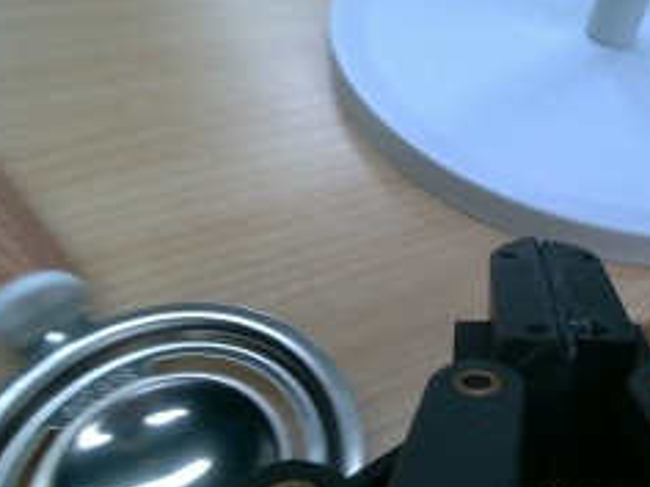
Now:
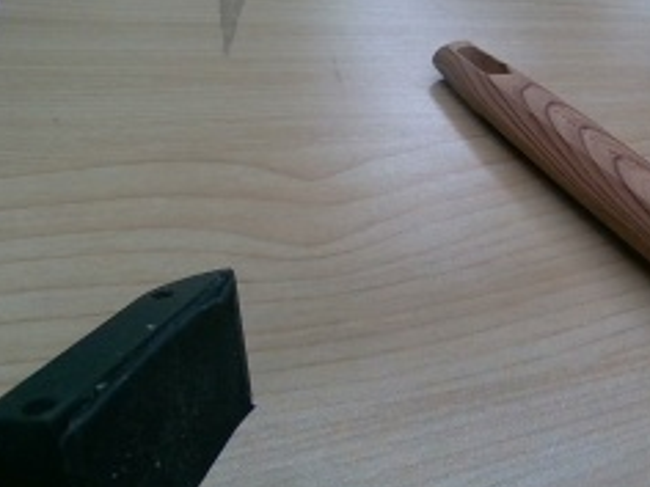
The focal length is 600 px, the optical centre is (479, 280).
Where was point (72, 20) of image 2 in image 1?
out of view
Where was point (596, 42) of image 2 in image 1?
[108, 25]
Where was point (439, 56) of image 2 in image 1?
out of view
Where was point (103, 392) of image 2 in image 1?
on the gripper
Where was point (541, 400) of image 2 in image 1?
out of view
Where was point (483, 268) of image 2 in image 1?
out of view
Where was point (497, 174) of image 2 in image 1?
out of view
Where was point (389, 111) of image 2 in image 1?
out of view
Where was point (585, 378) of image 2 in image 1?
out of view
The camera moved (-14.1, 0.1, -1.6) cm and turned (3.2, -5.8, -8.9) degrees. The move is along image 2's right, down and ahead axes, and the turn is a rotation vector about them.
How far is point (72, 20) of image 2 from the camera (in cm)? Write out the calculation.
Same point in image 1: out of view, so can't triangulate
Depth by eye ~ 19.9 cm
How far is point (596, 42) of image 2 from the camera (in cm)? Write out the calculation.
Same point in image 1: (108, 25)
Lens distortion: small
With the camera's turn undone = (108, 25) rotated by (-3.2, 5.8, 8.9) degrees = (232, 30)
Shift in x = 232 - 596 = -364 px
Pixels from centre = 232 - 479 = -247 px
Depth = (focal length * move right - pixels from centre * move ahead) / shift = (600 * (-14.1) - (-247) * (-1.6)) / (-364) = (-8460 - 395.2) / (-364) = -8855.2 / (-364) = 24.3 cm
